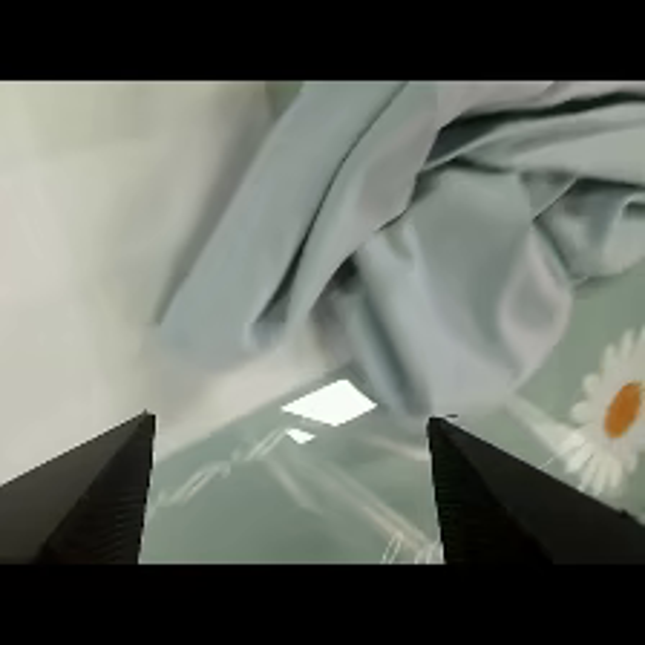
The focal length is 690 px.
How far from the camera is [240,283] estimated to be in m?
0.26

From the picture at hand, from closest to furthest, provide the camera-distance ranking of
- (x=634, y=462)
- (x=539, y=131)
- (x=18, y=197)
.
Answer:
(x=18, y=197) → (x=539, y=131) → (x=634, y=462)

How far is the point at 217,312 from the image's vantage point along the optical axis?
0.867 feet

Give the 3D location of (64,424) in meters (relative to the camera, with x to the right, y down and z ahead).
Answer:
(-0.084, 0.033, 0.247)

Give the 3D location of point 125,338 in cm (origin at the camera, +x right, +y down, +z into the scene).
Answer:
(-6.3, 0.2, 25.0)

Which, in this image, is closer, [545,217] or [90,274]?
[90,274]

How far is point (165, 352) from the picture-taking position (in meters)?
0.26

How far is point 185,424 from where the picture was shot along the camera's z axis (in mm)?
275

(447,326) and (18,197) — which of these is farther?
(447,326)

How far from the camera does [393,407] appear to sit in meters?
0.33

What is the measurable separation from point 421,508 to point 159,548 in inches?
5.88

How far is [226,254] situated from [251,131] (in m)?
0.05

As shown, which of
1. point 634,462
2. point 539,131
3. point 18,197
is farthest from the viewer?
point 634,462

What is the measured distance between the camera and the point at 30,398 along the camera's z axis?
0.780ft

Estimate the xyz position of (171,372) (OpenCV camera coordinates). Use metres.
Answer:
(-0.049, 0.015, 0.265)

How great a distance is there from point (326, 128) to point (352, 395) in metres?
0.13

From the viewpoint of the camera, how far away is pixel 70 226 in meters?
0.23

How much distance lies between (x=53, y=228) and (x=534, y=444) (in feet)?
0.99

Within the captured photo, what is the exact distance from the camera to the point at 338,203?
253 mm

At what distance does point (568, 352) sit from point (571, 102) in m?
0.16

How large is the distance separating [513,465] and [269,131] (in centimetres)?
18.6

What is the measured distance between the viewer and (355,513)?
34.4 cm
